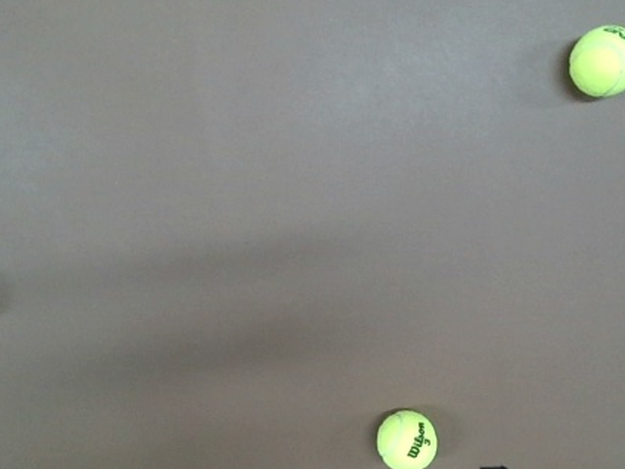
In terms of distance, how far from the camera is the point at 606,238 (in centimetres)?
61.5

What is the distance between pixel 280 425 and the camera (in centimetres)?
67.4

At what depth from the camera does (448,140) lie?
610 millimetres

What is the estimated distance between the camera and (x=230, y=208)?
63.7cm

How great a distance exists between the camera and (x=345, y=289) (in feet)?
2.109

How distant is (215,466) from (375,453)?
195 millimetres

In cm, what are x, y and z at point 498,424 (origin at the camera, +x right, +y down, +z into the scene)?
(22.4, 22.7, 65.7)

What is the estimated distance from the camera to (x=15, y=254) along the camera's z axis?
0.661m

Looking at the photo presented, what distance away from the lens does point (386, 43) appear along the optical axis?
0.598 m

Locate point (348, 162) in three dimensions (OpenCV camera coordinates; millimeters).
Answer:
(40, -76, 621)

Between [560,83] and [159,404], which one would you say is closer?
[560,83]

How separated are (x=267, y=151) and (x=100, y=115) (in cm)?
18.1

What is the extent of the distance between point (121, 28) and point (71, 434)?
0.470 meters

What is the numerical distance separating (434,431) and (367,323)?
15.8 centimetres

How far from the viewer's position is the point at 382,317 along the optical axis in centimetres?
64.6

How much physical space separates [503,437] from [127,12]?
63.2cm

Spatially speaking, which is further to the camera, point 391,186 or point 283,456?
point 283,456

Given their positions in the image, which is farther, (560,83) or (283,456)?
(283,456)

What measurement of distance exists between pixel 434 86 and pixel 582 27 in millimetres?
163

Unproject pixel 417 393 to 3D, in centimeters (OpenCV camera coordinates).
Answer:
(12.5, 18.7, 65.7)

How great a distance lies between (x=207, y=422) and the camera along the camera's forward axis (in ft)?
2.227
